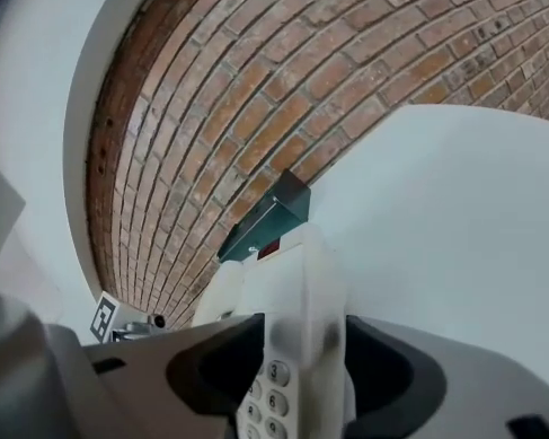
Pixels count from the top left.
The spot at pixel x=200, y=202 is farther from the camera than the spot at pixel x=436, y=277 by 17.2 in.
The segment joining the spot at pixel x=170, y=165 and the telephone @ x=289, y=385 has a length of 22.2 in.
From the viewpoint of this photo, the spot at pixel x=387, y=279 is 4.7 in away.
